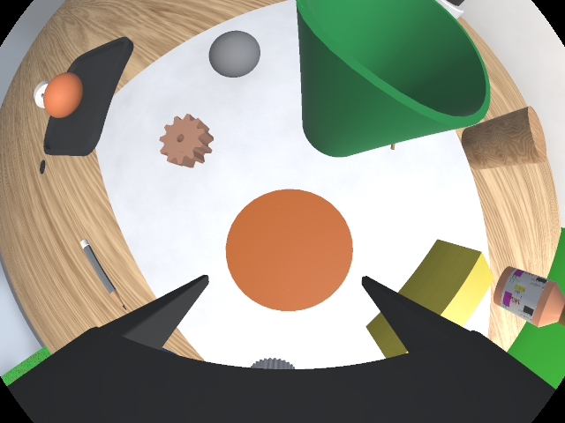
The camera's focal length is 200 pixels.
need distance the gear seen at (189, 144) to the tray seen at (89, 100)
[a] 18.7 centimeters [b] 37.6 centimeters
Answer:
[a]
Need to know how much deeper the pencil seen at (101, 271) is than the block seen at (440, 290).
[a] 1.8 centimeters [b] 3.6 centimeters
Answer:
[b]
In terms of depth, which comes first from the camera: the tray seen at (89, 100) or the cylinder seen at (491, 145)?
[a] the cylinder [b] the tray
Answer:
[a]
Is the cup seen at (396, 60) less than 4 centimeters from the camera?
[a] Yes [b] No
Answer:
[b]
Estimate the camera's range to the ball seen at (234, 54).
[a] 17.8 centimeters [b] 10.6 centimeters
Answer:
[b]
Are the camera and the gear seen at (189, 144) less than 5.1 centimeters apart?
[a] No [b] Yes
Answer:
[a]
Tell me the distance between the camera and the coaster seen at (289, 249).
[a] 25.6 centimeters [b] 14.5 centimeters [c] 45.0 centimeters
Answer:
[b]
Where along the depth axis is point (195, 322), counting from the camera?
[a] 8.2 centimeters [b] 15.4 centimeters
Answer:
[b]
